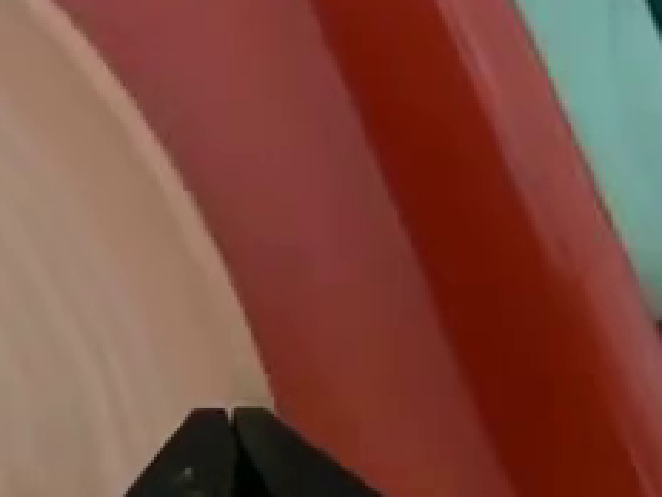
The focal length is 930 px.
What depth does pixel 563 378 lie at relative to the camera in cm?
12.1

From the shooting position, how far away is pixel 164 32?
151 millimetres

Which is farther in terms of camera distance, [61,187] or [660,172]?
[660,172]

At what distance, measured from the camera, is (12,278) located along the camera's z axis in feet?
0.433

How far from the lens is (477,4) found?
4.56 inches

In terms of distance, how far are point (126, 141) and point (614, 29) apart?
8.2cm

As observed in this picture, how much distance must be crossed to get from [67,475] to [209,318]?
3.3 cm

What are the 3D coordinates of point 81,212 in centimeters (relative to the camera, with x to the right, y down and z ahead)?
(-3.6, -0.5, 12.9)

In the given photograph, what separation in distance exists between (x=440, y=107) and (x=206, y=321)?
0.041 meters

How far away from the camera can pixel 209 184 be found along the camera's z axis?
0.148 meters

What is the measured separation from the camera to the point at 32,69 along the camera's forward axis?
126 millimetres

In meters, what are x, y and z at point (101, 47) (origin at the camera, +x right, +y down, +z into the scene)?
(-0.038, -0.033, 0.149)

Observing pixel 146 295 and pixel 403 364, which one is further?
pixel 403 364

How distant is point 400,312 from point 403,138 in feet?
0.090

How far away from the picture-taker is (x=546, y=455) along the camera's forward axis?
0.431ft

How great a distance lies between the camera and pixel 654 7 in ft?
0.528

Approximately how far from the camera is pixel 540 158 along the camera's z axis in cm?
11.5

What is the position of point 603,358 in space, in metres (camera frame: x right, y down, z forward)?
(0.030, 0.013, 0.114)

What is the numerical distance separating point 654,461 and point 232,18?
0.090 meters

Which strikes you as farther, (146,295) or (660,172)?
(660,172)

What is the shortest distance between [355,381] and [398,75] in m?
0.047
